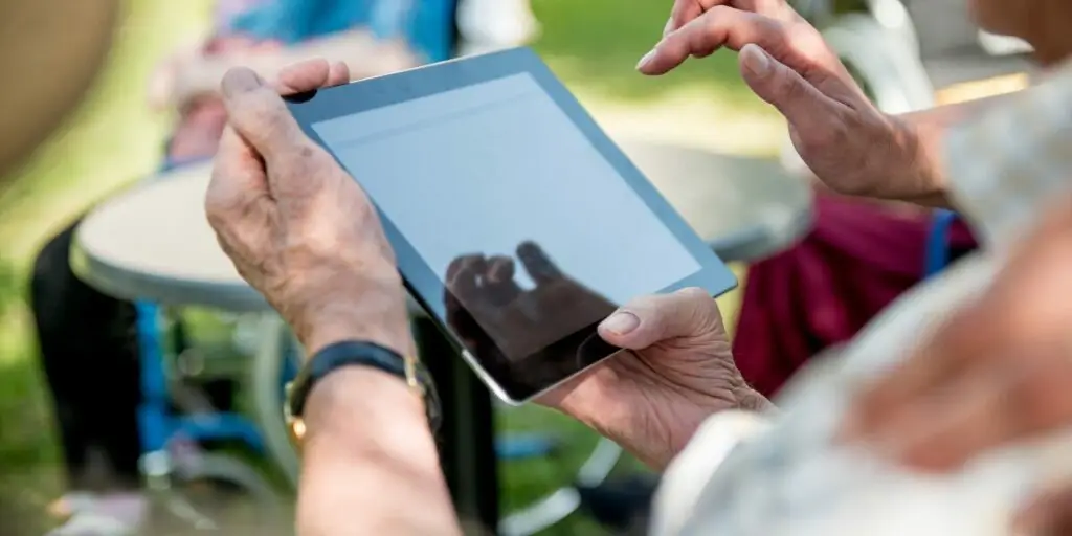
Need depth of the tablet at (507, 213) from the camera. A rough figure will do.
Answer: I'd estimate 112 cm.
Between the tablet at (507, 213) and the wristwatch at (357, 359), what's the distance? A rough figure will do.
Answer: It's about 17 cm.
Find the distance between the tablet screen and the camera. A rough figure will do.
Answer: That's 114 cm.
